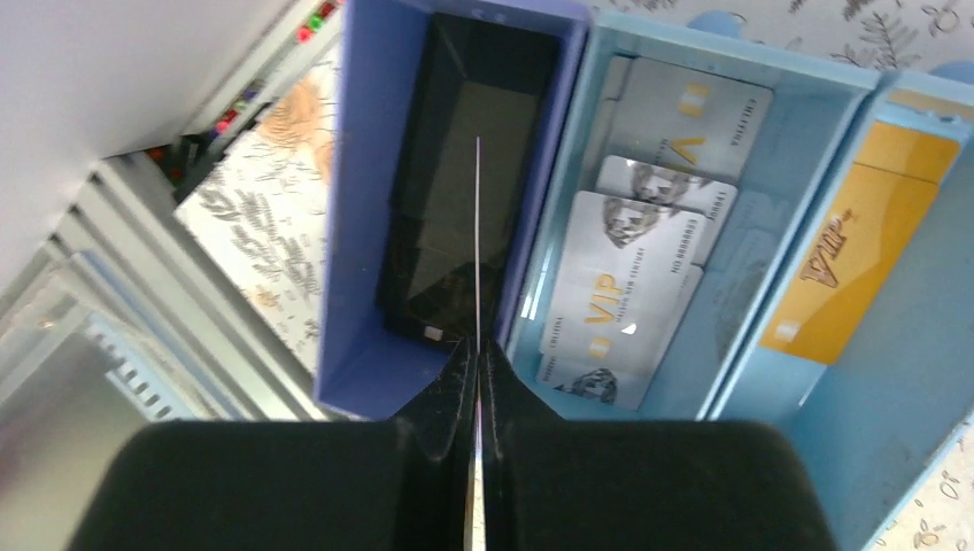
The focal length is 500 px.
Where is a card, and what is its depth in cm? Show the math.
Location: (634, 240)
Edges: (559, 269), (678, 297)
Size in pixels = sqrt((678 - 559)^2 + (297 - 269)^2) = 122 px
True size: about 5.3 cm
Depth = focal length * true size / size in pixels = 500 * 5.3 / 122 = 21.7 cm
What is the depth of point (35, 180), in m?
0.250
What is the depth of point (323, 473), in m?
0.031
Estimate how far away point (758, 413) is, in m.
0.241
